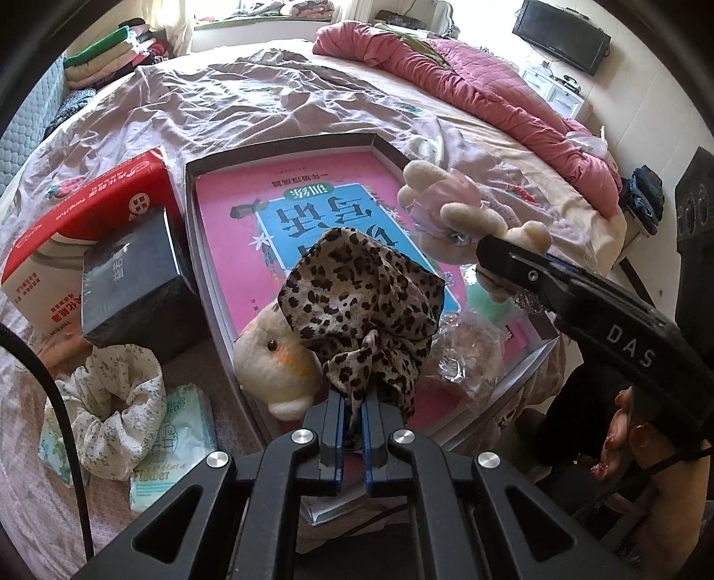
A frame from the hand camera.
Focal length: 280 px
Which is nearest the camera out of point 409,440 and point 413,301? Point 409,440, I think.
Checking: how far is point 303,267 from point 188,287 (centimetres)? About 6.8 centimeters, straight-line.
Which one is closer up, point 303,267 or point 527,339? Should be point 303,267.
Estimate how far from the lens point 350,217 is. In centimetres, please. About 23.5 centimeters from the camera.
